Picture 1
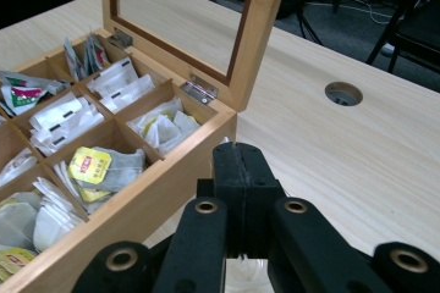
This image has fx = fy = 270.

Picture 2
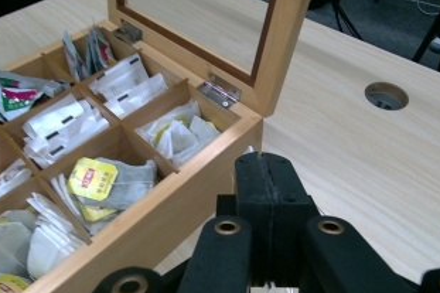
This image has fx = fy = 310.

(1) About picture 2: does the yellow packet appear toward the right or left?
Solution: left
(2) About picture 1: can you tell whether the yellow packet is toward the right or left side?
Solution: left
